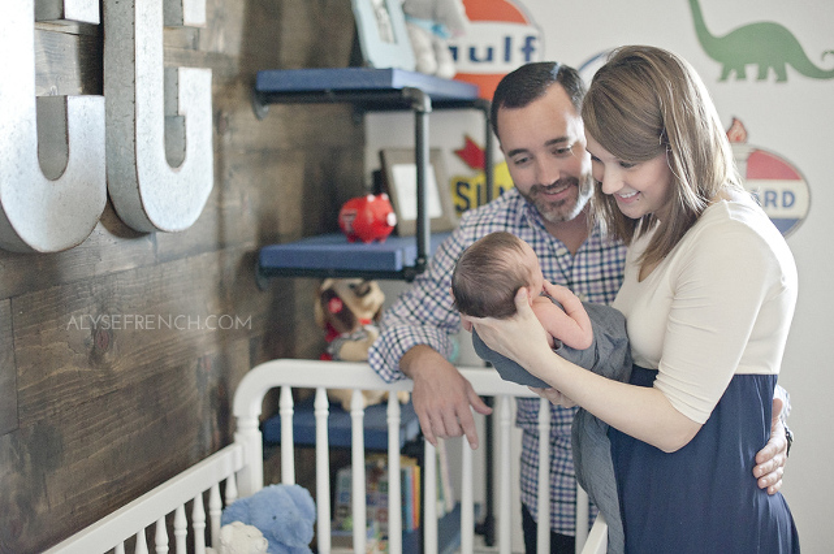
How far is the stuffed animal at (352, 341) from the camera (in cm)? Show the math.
Edges: (345, 278), (349, 411)
Physical size ≈ 31.7 cm
Size in pixels = √((349 − 345)² + (411 − 278)²) = 133 px
Focal length ≈ 840 px
Distance = focal length × physical size ÷ size in pixels = 840 × 31.7 ÷ 133 = 200.2 cm
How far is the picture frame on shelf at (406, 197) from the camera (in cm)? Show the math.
Edges: (396, 148), (414, 234)
Physical size ≈ 22.9 cm
Size in pixels = √((414 − 396)² + (234 − 148)²) = 88 px
Distance = focal length × physical size ÷ size in pixels = 840 × 22.9 ÷ 88 = 218.6 cm
